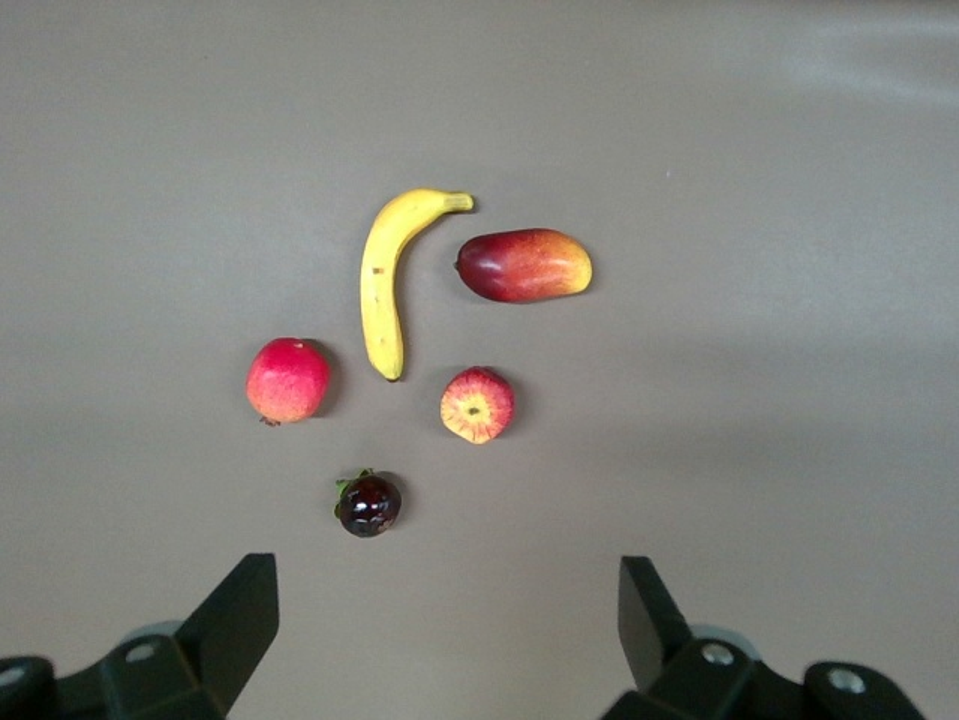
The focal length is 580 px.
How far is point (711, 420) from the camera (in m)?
0.566
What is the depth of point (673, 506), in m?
0.578
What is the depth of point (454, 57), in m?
0.545
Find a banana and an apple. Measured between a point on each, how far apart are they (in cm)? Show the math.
Banana: at (388, 278), depth: about 54.3 cm
Apple: at (475, 407), depth: about 52.2 cm
Difference across the image: about 14.4 cm
Depth difference = 54.3 - 52.2 = 2.1 cm
Distance = sqrt(difference across the image^2 + depth difference^2) = sqrt(14.4^2 + 2.1^2) = 14.6 cm
